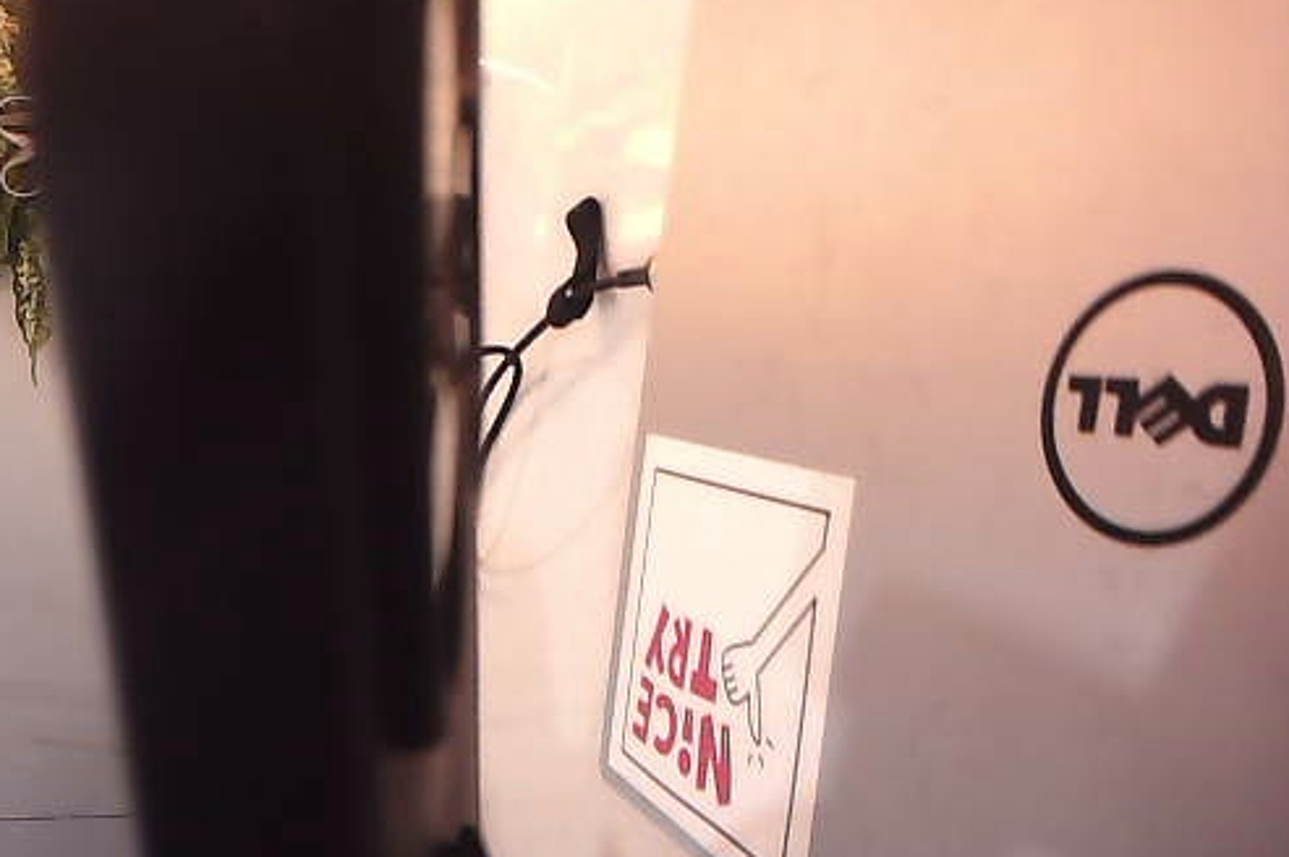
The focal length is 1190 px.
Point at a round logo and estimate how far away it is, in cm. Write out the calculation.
Position in the image: (1162, 390)
Edge pixels: (1162, 273), (1162, 544)
Size in the image = 544 - 273 = 271 px
Physical size ~ 3.9 cm
Depth = focal length * physical size / size in the image = 1190 * 3.9 / 271 = 17.1 cm
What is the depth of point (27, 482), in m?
1.045
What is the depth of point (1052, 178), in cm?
19.2
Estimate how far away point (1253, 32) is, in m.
0.161
